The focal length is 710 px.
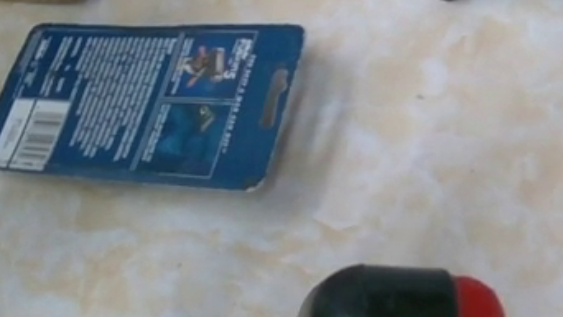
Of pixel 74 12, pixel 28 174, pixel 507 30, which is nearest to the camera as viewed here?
pixel 507 30

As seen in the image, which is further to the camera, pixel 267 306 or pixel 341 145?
pixel 341 145

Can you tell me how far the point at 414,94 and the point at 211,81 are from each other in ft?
0.375

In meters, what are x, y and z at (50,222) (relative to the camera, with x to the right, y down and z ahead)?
(-0.135, 0.039, 0.452)

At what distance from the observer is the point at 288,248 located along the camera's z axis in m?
0.389

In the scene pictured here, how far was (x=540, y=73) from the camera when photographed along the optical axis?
384mm

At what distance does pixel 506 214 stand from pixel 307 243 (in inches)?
4.24

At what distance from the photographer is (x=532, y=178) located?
358 mm

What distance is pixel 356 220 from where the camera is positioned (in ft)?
1.254

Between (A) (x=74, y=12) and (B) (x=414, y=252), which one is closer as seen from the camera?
(B) (x=414, y=252)

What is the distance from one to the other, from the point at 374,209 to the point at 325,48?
11.4cm

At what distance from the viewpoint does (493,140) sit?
1.231ft

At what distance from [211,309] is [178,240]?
0.048 m

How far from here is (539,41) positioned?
39.3 cm

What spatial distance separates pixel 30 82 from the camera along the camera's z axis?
0.476m

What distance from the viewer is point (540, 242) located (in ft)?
1.118

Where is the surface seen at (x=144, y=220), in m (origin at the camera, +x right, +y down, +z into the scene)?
(-0.077, 0.037, 0.430)

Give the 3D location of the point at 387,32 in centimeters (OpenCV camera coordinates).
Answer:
(6.5, -7.6, 43.2)

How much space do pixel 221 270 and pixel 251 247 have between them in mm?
20

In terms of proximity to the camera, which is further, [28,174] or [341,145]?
[28,174]

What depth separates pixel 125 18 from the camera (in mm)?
509

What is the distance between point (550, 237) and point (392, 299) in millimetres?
298

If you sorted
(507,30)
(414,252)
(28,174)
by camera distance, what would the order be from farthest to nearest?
(28,174)
(507,30)
(414,252)
